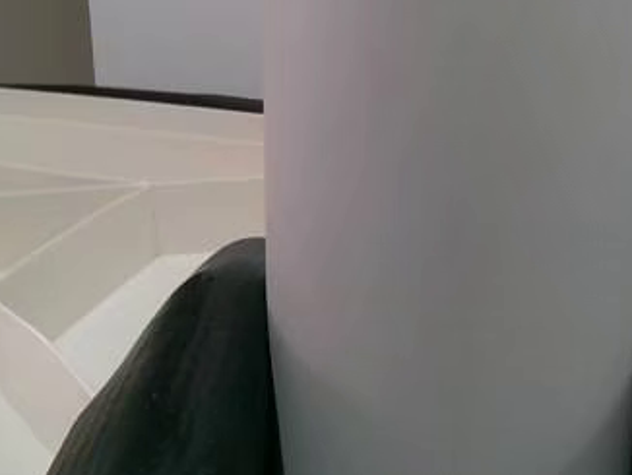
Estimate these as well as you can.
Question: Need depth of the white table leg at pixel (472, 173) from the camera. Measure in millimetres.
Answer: 58 mm

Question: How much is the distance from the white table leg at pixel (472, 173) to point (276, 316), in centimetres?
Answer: 2.3 cm

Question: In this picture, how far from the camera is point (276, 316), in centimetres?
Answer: 7.1 cm

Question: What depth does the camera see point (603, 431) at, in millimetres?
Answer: 65 mm

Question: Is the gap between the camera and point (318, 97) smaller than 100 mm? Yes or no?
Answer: Yes

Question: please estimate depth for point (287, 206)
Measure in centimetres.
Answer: 6.7 cm

